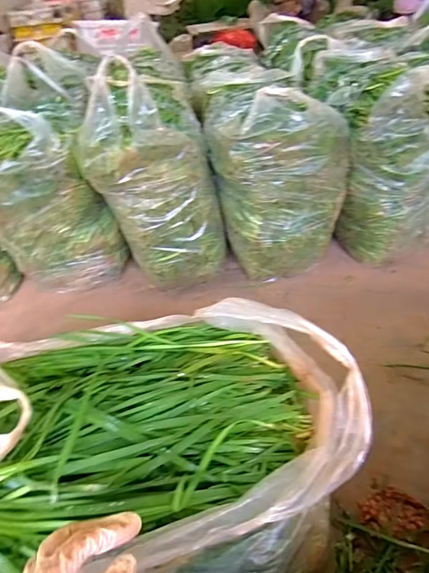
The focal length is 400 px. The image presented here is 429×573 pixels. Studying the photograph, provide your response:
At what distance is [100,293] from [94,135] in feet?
1.72

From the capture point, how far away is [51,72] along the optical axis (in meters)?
1.31

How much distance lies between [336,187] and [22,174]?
828mm

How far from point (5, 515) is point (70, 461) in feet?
0.23

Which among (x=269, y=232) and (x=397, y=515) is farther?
(x=269, y=232)

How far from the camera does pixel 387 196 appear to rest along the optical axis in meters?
1.07

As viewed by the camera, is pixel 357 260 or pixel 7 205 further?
pixel 357 260

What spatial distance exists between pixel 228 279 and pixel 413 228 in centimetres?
56.6

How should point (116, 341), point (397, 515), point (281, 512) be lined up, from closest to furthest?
1. point (281, 512)
2. point (116, 341)
3. point (397, 515)

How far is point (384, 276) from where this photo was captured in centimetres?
120.0

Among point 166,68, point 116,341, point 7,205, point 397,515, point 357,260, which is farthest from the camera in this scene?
point 166,68

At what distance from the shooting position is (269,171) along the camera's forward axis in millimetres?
1031

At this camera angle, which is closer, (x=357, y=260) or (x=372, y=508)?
(x=372, y=508)

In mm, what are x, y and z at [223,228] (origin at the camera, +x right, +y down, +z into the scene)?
(27, -181, 1233)

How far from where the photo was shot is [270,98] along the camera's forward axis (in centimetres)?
100.2

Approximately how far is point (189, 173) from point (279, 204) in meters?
0.26

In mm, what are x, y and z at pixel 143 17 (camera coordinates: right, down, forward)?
(-289, -1088, 1600)

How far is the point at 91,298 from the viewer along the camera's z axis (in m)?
1.26

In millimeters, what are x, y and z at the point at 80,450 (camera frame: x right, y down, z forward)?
(-143, 174, 422)

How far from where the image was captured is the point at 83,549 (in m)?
0.28

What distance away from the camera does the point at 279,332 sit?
20.42 inches

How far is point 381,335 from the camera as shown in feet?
3.41

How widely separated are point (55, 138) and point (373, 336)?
947 millimetres
